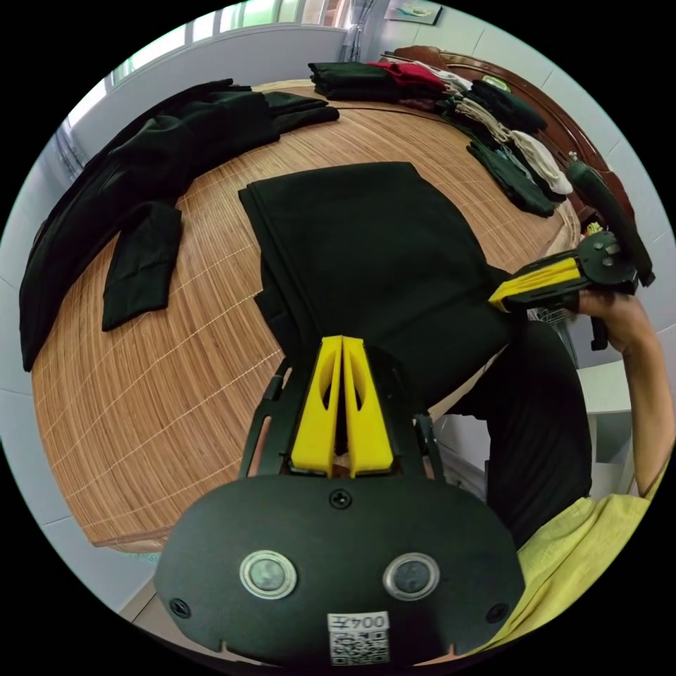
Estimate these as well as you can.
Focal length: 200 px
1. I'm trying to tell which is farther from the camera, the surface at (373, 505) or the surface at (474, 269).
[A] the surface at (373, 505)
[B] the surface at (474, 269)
[B] the surface at (474, 269)
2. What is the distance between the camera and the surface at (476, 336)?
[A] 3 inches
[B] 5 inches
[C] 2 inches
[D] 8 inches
[D] 8 inches
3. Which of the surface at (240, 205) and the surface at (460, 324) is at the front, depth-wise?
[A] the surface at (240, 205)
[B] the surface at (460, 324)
[B] the surface at (460, 324)
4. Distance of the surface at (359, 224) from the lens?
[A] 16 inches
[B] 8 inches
[B] 8 inches
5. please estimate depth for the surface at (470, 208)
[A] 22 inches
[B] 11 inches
[B] 11 inches
